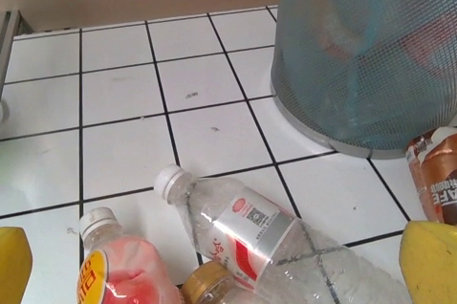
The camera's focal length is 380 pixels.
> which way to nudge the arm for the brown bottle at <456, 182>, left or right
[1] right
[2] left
[1] right
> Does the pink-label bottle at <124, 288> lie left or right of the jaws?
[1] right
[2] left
[2] left
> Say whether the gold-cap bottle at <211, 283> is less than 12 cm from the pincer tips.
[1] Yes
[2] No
[2] No
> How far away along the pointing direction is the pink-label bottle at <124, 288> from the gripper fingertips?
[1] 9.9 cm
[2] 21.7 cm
[1] 9.9 cm
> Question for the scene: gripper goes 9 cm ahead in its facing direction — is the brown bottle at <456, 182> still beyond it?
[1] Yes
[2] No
[1] Yes
